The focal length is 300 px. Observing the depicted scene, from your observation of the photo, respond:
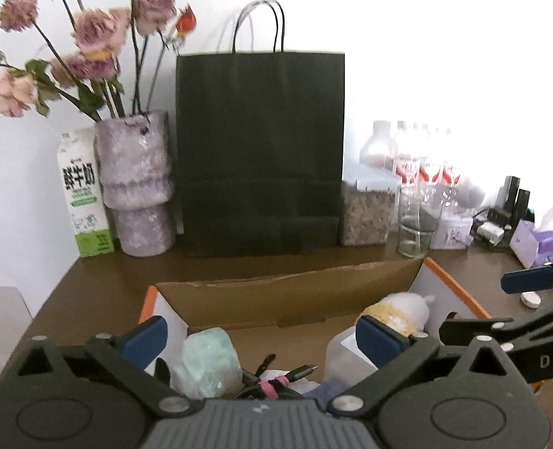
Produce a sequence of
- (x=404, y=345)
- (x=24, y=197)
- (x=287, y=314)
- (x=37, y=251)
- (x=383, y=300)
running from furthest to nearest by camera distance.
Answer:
(x=37, y=251), (x=24, y=197), (x=287, y=314), (x=383, y=300), (x=404, y=345)

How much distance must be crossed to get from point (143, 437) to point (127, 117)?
43.2 centimetres

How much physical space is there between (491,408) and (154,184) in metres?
0.468

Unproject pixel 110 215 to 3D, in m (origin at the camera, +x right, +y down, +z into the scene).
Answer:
(-0.299, -0.020, 0.477)

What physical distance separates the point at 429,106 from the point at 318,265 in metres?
0.414

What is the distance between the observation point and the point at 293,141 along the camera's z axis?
42.8 centimetres

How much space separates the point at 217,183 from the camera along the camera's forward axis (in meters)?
0.442

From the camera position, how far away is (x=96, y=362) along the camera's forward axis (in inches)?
2.76

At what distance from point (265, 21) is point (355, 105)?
232mm

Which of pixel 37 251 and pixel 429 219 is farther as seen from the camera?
pixel 37 251

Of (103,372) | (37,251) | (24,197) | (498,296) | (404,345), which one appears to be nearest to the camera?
(103,372)

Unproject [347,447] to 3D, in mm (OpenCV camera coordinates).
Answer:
(14, 41, 42)

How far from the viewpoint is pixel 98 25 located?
238 mm

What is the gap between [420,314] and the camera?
0.289 meters

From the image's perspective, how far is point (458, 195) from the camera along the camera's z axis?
0.569m

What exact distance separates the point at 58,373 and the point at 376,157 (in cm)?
58.5

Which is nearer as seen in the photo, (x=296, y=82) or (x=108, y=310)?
(x=108, y=310)

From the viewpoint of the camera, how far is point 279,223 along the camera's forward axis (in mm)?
476

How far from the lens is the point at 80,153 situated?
407mm

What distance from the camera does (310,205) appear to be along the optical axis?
1.536ft

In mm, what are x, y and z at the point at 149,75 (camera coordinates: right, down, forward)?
(-220, -268, 442)

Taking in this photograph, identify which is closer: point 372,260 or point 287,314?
point 287,314

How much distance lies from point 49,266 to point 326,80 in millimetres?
734
